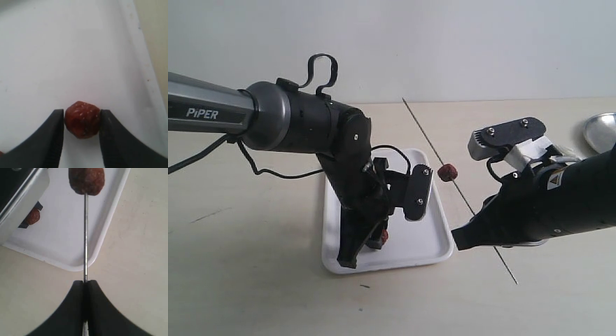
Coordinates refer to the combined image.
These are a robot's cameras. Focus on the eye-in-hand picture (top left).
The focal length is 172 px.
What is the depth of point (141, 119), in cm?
12.6
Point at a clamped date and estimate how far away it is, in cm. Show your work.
Pixel: (82, 120)
Edges: (80, 138), (84, 102)
Apparent size = sqrt((84 - 80)**2 + (138 - 102)**2) = 36 px
Actual size ~ 2.4 cm
Depth = focal length * actual size / apparent size = 172 * 2.4 / 36 = 11.5 cm
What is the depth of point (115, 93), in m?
0.125
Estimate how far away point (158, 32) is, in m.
0.112
